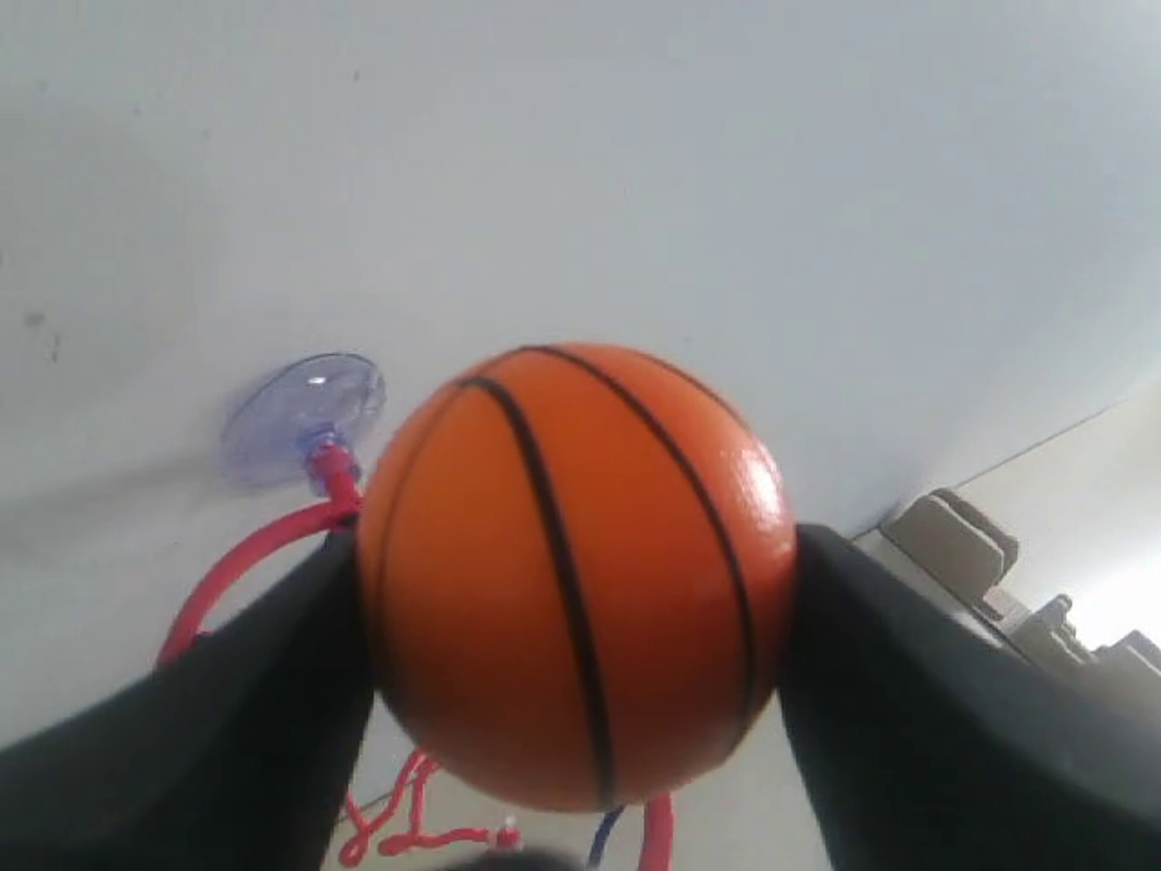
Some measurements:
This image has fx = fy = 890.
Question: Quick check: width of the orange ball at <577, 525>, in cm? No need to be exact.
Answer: 5 centimetres.

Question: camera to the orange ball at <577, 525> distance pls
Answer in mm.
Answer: 95 millimetres.

